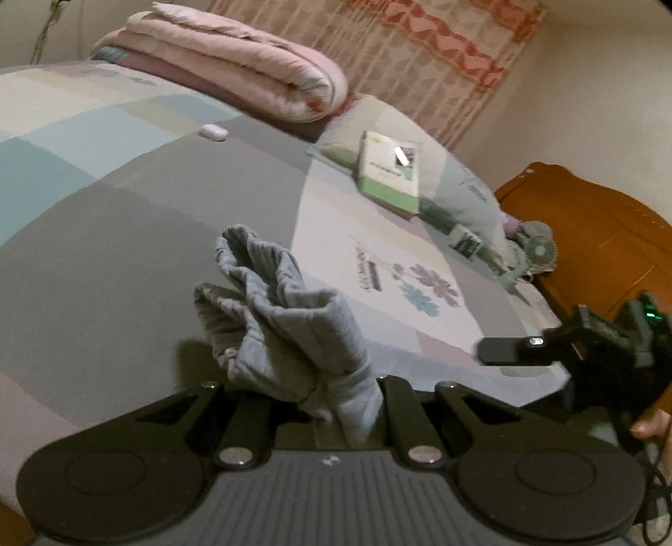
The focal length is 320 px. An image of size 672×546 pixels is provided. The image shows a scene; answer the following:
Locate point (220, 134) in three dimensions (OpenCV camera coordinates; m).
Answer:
(-0.210, -0.255, 0.525)

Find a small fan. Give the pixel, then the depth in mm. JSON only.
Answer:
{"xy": [538, 249], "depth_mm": 793}

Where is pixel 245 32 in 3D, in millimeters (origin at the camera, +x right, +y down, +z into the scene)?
(-266, -727, 738)

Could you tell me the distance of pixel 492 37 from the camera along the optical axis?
72.26 inches

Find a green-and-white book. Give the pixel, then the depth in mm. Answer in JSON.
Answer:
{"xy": [392, 174], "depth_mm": 795}

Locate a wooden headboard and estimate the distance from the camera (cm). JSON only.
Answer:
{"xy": [592, 228], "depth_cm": 107.2}

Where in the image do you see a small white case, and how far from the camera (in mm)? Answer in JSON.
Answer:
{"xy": [213, 132], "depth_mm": 520}

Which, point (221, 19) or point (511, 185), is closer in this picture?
point (221, 19)

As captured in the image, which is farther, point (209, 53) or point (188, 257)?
point (209, 53)

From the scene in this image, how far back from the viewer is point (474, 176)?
964mm

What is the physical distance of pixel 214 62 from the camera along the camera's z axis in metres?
0.779

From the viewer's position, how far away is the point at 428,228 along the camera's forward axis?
0.851 metres

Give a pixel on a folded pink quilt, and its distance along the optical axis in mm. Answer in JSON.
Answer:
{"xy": [235, 60], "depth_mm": 770}

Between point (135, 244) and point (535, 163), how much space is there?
82.00 inches

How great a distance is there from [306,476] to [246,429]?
22 millimetres

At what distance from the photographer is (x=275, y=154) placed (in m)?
0.640

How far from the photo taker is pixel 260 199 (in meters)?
0.421

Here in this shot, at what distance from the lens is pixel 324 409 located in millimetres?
87

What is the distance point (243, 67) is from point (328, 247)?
743 millimetres

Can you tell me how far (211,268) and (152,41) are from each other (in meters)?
1.022

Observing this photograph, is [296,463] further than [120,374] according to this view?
No

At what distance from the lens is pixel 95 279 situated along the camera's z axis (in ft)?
0.599

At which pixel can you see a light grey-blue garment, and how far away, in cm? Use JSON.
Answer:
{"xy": [282, 322], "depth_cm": 8.8}
